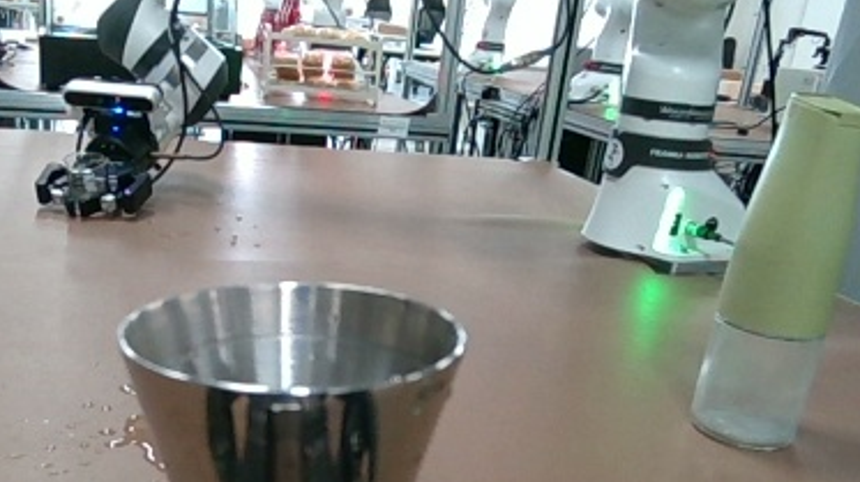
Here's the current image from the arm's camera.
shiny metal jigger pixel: x=291, y=457
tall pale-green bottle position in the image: x=785, y=273
